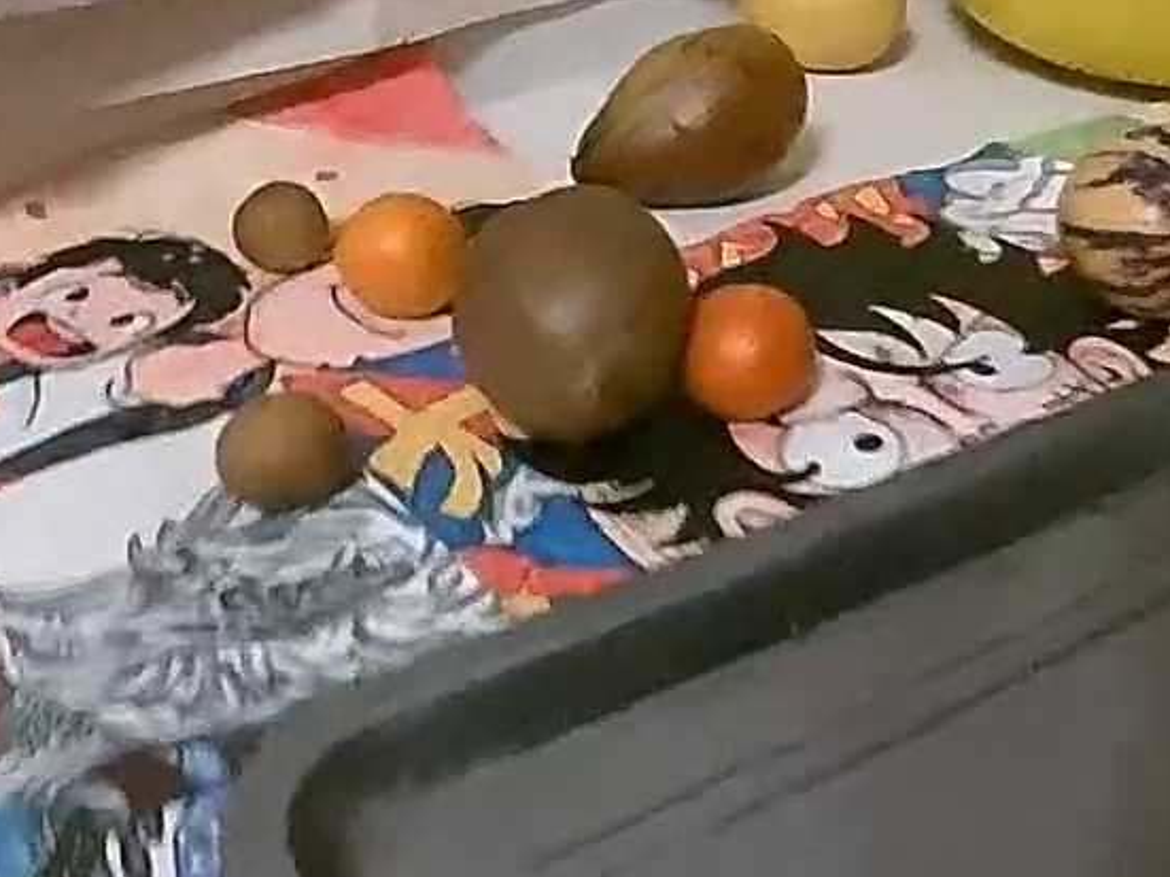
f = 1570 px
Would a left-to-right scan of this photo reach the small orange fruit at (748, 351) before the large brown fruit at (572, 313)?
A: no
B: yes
A
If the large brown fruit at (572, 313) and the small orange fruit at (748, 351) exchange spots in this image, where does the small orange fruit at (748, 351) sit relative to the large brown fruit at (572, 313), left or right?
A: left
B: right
A
